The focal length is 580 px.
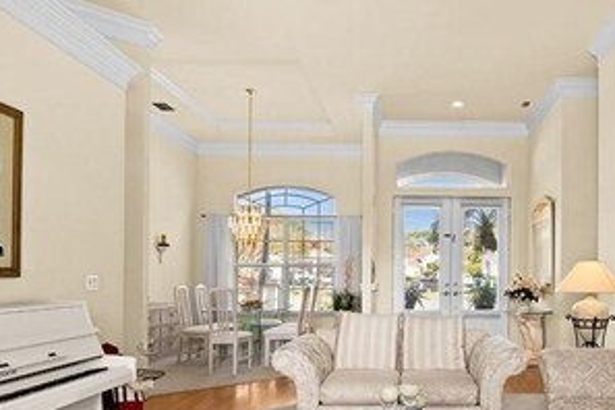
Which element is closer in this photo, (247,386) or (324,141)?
(247,386)

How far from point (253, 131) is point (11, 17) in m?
5.39

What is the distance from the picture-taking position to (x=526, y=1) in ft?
14.8

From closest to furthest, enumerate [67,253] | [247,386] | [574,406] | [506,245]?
[574,406] → [67,253] → [247,386] → [506,245]

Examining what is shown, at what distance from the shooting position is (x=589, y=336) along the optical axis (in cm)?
433

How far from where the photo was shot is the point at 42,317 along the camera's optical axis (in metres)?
3.14

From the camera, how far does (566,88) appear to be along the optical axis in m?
6.15

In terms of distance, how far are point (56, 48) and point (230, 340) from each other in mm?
3855

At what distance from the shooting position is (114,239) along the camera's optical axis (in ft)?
15.9

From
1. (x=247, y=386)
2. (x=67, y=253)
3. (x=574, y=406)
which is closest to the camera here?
(x=574, y=406)

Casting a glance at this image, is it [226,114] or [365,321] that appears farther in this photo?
[226,114]

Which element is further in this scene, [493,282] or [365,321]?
[493,282]

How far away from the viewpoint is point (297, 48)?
5816mm

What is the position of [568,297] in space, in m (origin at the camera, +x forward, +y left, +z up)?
(6.23, -3.01, -1.05)

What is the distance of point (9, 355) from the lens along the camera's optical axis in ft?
9.20

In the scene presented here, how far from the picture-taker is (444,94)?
689 cm

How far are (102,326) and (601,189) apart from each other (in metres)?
4.34

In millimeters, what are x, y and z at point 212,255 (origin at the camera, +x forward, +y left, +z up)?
(9282, 1378, -822)

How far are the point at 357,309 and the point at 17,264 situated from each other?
4626 millimetres

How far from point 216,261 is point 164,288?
0.95 meters

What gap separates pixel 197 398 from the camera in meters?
5.65

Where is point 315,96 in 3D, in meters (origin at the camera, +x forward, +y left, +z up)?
(7.33, -0.16, 1.27)

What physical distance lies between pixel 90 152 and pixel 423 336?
2.82m
